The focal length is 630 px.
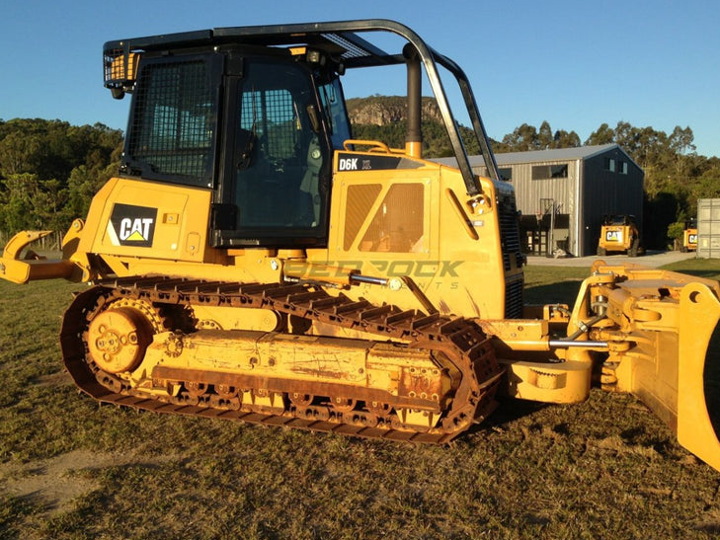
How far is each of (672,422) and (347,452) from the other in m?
2.47

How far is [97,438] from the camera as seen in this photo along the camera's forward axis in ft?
17.8

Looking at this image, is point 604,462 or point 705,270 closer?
point 604,462

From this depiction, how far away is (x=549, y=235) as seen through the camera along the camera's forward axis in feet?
110

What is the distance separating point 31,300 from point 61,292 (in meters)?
1.43

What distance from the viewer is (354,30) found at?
5298 millimetres

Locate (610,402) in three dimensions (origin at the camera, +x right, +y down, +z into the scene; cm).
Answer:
(257, 136, 640)

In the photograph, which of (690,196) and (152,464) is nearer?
(152,464)

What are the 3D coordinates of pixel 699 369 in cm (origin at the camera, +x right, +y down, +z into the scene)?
(237, 70, 435)

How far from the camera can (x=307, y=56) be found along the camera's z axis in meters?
6.04

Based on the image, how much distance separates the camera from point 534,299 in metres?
13.3

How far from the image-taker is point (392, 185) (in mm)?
5664

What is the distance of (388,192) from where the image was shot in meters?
5.68

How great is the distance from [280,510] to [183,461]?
1208mm

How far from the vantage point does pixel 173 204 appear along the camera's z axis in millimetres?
5931

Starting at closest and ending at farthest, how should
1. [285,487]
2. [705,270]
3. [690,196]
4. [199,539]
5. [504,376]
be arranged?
[199,539], [285,487], [504,376], [705,270], [690,196]

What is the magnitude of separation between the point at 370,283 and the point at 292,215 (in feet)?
3.25

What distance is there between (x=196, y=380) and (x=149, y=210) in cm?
166

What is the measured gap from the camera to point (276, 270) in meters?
6.00

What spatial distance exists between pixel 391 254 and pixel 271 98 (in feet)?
6.15

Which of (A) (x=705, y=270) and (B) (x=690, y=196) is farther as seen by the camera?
(B) (x=690, y=196)

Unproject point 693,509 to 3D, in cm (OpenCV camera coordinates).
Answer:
(215, 154, 400)

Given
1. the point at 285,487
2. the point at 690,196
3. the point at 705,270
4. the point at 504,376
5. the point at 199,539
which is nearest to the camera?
the point at 199,539
